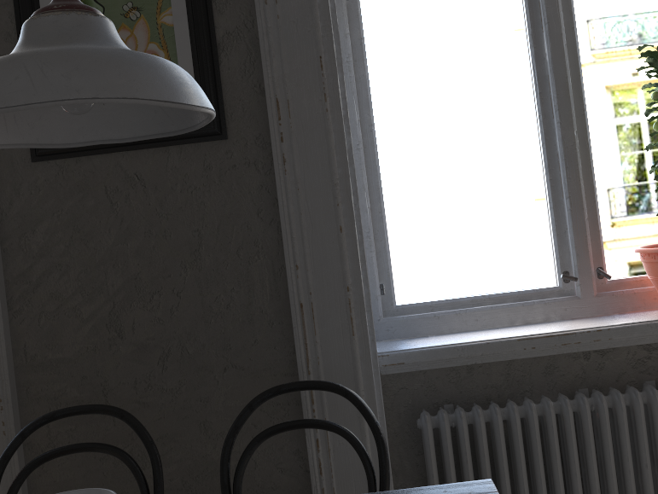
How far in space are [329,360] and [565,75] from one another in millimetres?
1163

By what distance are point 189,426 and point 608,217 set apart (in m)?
4.68

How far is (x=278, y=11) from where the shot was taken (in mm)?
1951

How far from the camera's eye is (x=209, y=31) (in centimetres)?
198

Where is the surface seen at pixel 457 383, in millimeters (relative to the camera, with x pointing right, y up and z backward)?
(375, -397, -2208)

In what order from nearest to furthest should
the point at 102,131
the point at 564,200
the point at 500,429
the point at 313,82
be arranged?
the point at 102,131 < the point at 313,82 < the point at 500,429 < the point at 564,200

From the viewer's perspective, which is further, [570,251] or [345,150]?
[570,251]

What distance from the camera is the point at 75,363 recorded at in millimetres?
2025

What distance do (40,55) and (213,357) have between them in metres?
1.21

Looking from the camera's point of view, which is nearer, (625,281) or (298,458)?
(298,458)

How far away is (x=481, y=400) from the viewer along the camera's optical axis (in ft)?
7.25

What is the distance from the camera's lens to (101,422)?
2.03 m

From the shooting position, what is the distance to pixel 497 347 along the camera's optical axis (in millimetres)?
2148

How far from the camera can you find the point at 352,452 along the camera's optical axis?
6.49 feet

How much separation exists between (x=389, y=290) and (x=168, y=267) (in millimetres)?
725

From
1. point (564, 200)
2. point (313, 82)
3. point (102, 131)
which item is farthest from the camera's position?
point (564, 200)

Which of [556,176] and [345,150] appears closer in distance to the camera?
[345,150]

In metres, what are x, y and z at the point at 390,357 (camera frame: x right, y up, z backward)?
(0.18, -0.31, -2.16)

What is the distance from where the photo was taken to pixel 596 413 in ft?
6.99

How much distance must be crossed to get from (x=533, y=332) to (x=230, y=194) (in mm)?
954

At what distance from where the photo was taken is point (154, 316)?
2014mm

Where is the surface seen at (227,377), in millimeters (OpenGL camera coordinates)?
(-267, -343, -2013)

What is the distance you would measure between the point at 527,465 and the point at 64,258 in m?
1.42
